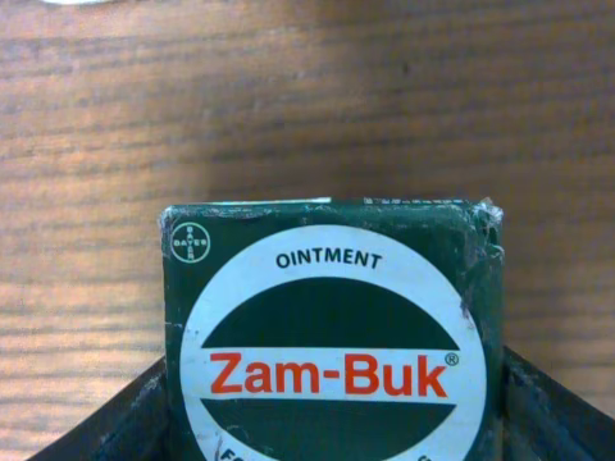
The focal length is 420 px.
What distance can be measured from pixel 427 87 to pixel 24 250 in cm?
10.7

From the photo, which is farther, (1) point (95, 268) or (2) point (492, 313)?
(1) point (95, 268)

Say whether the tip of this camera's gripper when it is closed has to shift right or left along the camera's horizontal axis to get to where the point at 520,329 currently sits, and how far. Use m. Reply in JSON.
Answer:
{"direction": "right", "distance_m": 0.047}

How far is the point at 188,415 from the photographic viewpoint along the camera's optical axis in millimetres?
73

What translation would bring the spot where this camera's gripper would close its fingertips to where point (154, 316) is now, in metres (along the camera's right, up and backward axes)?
(-0.041, 0.013, -0.010)

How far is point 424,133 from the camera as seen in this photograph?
95 millimetres

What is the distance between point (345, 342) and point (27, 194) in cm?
9.0

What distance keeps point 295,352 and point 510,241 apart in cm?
5.7

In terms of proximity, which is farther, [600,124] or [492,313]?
[600,124]

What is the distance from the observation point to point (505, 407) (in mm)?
69

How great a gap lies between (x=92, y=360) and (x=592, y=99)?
13.5 cm

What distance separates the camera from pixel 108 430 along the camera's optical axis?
0.204 ft

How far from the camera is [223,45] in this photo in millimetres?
99

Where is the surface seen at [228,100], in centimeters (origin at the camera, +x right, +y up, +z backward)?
(-1.9, 3.1, -10.0)

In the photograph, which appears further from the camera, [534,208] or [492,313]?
[534,208]

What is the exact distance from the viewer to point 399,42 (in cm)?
9.5

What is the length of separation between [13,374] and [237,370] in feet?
0.247

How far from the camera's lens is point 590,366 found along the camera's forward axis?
3.67 inches

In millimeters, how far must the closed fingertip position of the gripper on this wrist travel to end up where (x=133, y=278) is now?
52

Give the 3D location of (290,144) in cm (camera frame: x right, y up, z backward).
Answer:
(-0.4, 2.0, -9.9)

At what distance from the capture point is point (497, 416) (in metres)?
0.069

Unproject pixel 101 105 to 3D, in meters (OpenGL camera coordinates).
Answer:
(-0.051, 0.031, -0.104)

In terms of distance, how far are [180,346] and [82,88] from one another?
2.81 inches

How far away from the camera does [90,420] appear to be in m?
0.065
